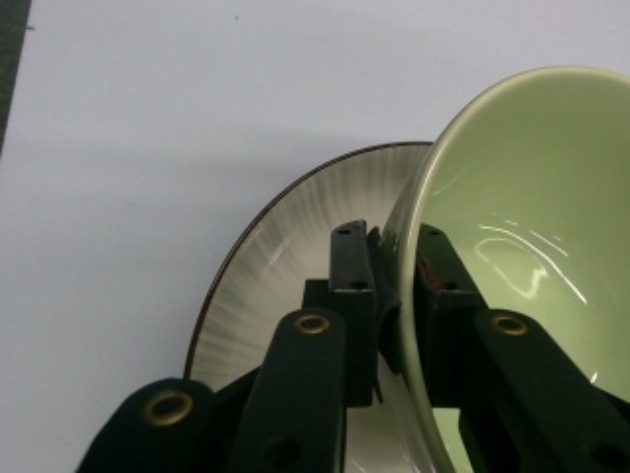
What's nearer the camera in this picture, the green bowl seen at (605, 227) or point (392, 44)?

the green bowl seen at (605, 227)

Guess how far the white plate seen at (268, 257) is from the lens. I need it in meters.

0.142 meters

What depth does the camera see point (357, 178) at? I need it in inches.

6.2 inches

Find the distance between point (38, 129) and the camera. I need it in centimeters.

16.6 centimeters

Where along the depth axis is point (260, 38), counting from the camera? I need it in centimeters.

20.1 centimeters

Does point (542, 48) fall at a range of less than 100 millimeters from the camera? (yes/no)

no

